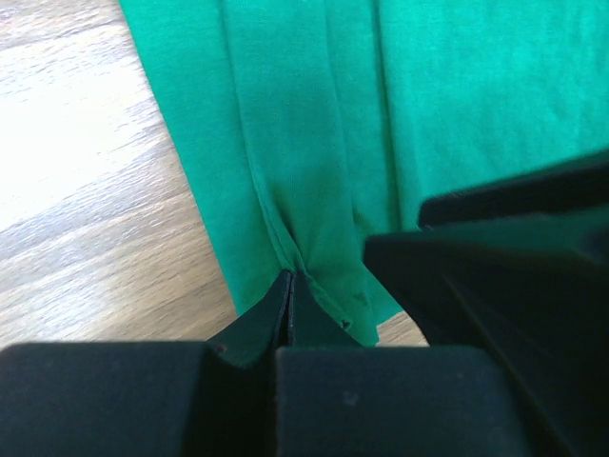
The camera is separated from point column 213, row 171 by 134 mm.
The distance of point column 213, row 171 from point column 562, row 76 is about 162 mm.
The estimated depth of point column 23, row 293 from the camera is 128 mm.
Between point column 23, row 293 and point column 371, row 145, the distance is 139 mm.
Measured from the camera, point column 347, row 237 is 152 mm away.
